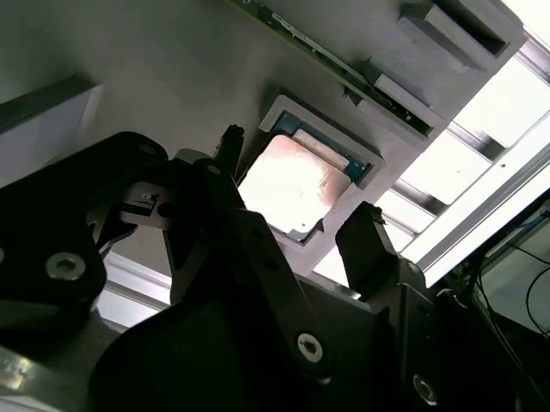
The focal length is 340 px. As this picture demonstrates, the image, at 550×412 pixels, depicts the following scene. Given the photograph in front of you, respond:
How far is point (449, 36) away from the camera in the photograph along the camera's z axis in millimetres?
116

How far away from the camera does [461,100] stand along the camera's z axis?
0.492 feet

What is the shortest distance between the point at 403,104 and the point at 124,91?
11.9 centimetres

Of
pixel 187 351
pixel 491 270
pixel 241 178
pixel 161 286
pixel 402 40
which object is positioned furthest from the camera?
pixel 491 270

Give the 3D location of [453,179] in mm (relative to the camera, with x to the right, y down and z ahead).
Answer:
(95, -13, 179)

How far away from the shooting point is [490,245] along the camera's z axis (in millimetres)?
975

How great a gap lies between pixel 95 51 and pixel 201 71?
0.149 ft

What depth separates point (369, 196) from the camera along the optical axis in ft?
0.581

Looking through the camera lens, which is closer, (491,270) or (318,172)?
(318,172)

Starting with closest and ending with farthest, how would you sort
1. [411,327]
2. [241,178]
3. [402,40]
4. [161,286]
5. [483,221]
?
[411,327] → [402,40] → [241,178] → [483,221] → [161,286]

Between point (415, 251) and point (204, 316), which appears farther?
point (415, 251)

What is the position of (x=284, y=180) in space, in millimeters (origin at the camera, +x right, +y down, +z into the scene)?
(5, -11, 157)

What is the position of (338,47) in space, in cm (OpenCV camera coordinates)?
(2.7, -6.4, 13.9)

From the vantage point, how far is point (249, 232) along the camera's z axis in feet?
0.285

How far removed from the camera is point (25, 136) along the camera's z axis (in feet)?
0.373

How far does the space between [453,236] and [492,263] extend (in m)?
1.121

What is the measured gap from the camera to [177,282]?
101 millimetres

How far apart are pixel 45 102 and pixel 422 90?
0.496 feet

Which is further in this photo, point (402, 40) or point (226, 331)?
point (402, 40)

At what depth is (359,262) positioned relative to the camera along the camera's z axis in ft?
0.433

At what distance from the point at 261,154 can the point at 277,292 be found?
0.291 ft

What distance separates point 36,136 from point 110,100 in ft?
0.138

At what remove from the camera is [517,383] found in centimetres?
7.9
